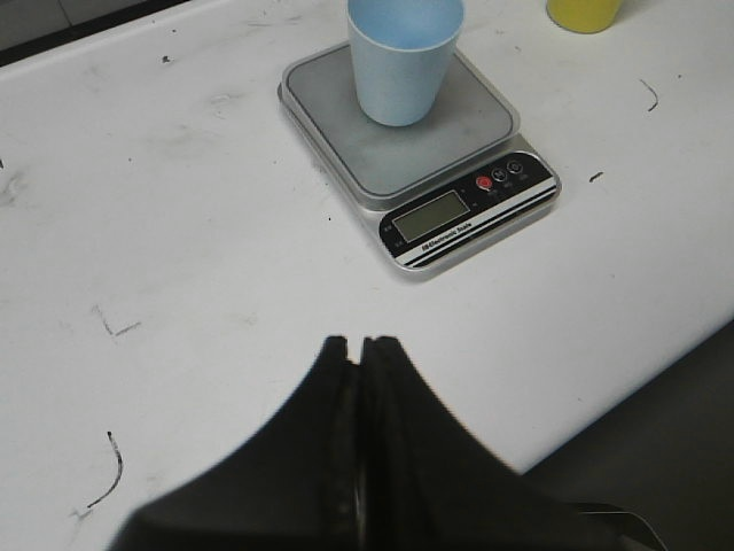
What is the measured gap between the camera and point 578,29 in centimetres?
52.5

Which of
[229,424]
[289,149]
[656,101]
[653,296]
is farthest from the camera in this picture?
[656,101]

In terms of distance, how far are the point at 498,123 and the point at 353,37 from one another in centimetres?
13.6

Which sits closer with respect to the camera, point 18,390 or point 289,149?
point 18,390

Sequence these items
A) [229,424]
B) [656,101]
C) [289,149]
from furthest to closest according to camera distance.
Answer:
1. [656,101]
2. [289,149]
3. [229,424]

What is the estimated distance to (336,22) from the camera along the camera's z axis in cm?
52.1

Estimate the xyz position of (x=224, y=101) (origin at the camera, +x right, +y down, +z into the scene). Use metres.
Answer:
(-0.120, -0.124, 0.471)

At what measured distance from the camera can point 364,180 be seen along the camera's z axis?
39.5 centimetres

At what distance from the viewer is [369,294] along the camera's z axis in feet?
1.282

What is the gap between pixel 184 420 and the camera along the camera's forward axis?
1.134ft

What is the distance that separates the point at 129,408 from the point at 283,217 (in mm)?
164

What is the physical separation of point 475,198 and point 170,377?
240 mm

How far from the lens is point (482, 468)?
7.1 cm

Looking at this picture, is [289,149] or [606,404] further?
[289,149]

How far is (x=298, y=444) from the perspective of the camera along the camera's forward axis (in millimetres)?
76

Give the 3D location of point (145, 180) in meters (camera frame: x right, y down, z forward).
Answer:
(-0.169, -0.053, 0.430)

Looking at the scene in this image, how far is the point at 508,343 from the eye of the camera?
14.85 inches

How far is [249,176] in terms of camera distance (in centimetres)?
43.6

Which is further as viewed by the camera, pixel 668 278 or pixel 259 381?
pixel 668 278

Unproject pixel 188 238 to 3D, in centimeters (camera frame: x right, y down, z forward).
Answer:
(-13.0, -0.9, 40.8)

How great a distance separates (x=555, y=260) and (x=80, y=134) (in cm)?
37.9

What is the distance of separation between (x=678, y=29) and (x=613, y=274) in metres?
0.285

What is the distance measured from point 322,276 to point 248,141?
0.443ft
